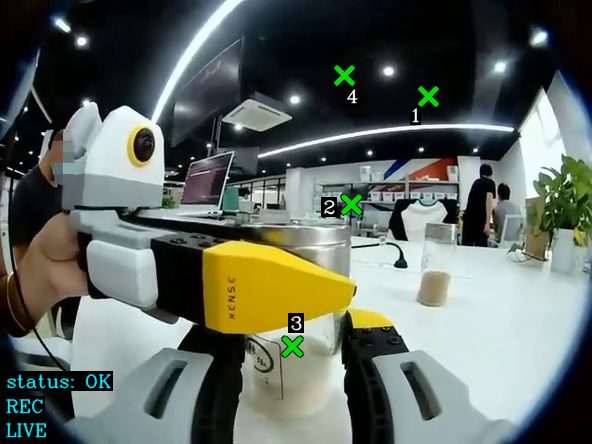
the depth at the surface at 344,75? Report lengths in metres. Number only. 2.24
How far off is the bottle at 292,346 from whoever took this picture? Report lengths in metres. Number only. 0.07
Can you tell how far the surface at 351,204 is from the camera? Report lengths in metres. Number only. 3.77
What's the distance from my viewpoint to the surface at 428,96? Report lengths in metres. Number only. 2.20
